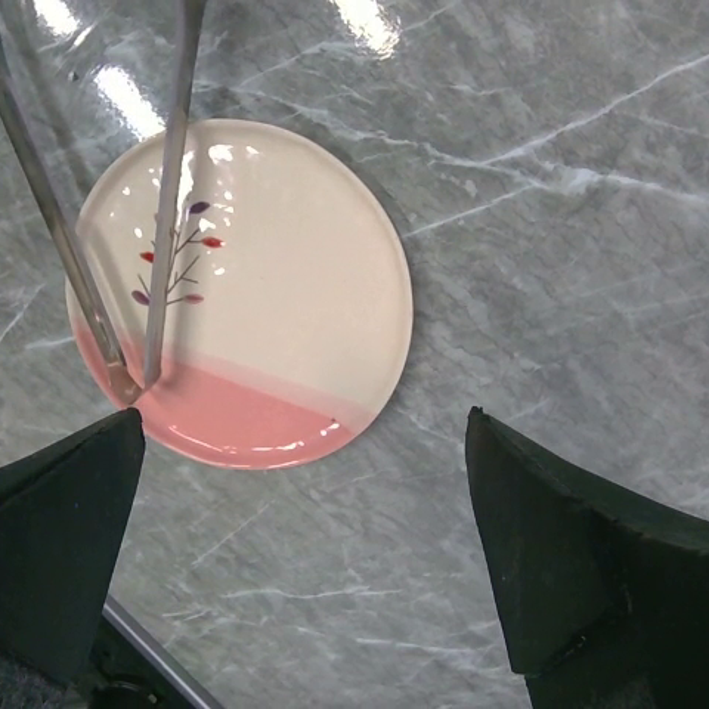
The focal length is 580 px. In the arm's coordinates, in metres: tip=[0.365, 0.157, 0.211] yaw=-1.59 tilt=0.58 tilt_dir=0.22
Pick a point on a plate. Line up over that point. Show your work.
Plate: at (288, 313)
Spot straight below the gripper: (368, 280)
Error right in the picture: about -0.047 m
Error up in the picture: about -0.021 m
Picture right, in the arm's axes = (cos(yaw), sin(yaw)) = (cos(-1.59), sin(-1.59)) = (-0.019, -1.000)
Picture up, in the arm's axes = (-sin(yaw), cos(yaw)) = (1.000, -0.019)
Move = error right * picture right + error up * picture up = -0.047 * (-0.019, -1.000) + (-0.021) * (1.000, -0.019) = (-0.020, 0.047) m
Goal = tip + move = (0.365, 0.157) + (-0.020, 0.047) = (0.345, 0.204) m
Distance to move = sqrt((-0.020)^2 + 0.047^2) = 0.051 m
Lined up to begin with (within 0.02 m)? 0.051 >= 0.02, so no
